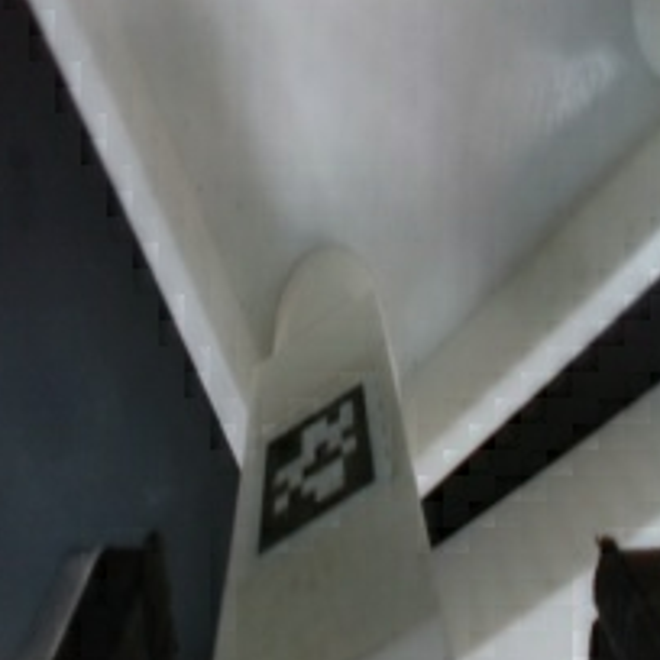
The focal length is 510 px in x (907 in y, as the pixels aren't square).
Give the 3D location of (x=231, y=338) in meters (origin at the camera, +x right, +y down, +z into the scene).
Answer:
(-0.025, 0.001, 0.129)

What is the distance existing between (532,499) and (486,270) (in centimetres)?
5.0

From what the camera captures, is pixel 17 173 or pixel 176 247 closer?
pixel 176 247

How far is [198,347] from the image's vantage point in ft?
0.393

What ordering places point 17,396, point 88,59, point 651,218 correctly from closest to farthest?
1. point 88,59
2. point 651,218
3. point 17,396

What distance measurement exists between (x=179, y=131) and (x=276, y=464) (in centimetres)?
6.8

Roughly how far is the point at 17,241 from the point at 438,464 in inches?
4.66

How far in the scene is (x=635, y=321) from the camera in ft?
0.526

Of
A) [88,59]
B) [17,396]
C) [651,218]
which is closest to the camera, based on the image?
[88,59]

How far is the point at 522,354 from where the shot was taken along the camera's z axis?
13.1 centimetres

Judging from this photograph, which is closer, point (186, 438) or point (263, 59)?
point (263, 59)

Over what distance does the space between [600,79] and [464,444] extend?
71 mm

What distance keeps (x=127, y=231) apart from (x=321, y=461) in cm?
8.3

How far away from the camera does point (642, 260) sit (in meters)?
0.126

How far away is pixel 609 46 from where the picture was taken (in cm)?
14.0

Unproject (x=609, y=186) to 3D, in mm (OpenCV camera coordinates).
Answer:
(82, -24, 148)

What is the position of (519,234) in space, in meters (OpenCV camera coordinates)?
(0.056, -0.016, 0.150)

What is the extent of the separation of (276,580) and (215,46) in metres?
0.087

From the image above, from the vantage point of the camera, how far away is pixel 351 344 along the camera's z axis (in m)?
0.106

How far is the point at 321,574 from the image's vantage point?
73mm

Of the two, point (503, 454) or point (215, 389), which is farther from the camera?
point (503, 454)

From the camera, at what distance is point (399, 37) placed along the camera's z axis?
0.136 meters

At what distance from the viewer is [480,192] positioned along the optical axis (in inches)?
5.76
